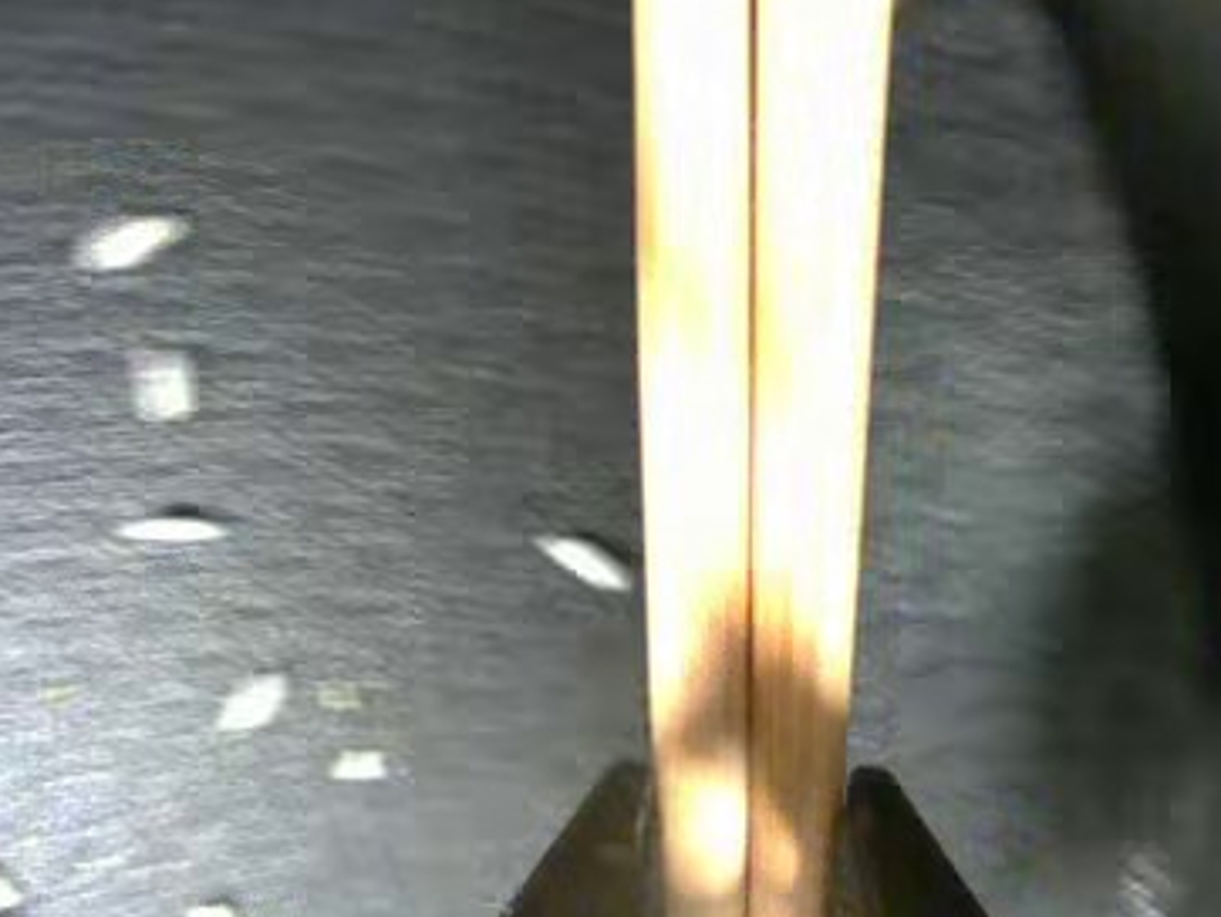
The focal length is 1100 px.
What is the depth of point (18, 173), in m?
0.091
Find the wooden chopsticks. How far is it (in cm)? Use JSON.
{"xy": [763, 288], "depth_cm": 8.0}
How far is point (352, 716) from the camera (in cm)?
10.7
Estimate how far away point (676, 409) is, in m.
0.082
